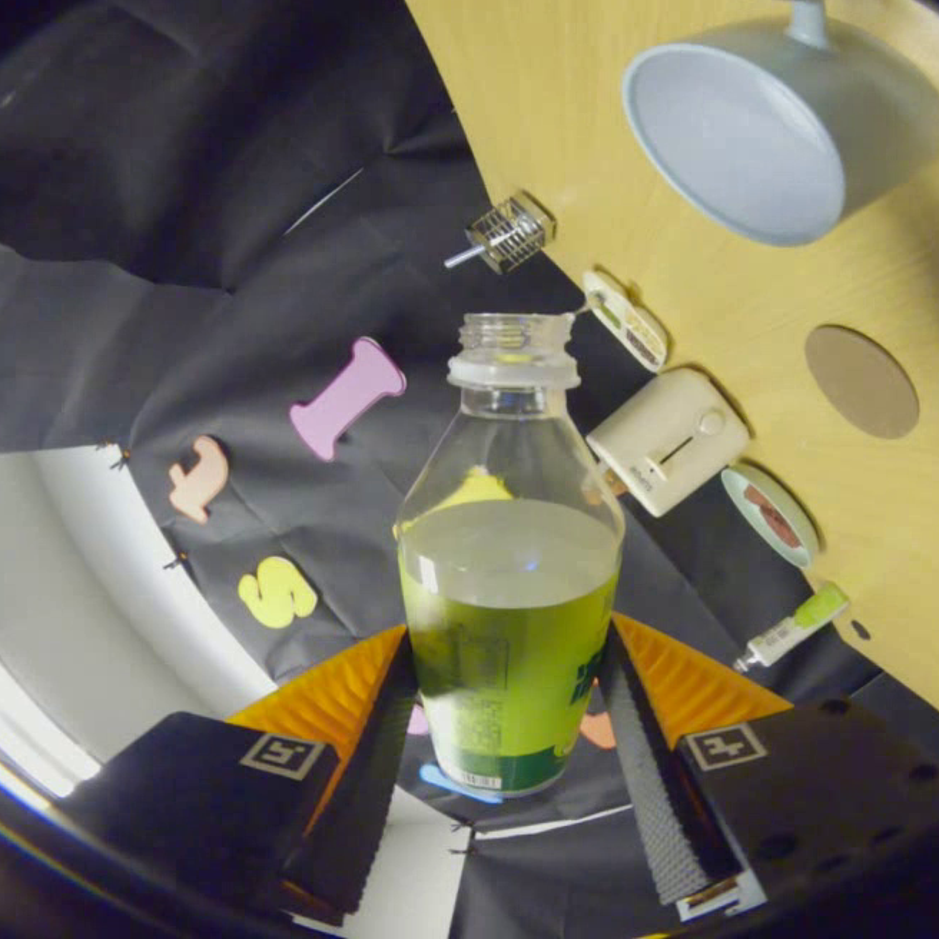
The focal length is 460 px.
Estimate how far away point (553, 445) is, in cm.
11.2
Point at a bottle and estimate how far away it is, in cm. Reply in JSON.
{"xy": [513, 518], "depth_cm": 10.5}
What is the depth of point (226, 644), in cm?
109.0
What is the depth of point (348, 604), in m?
0.942
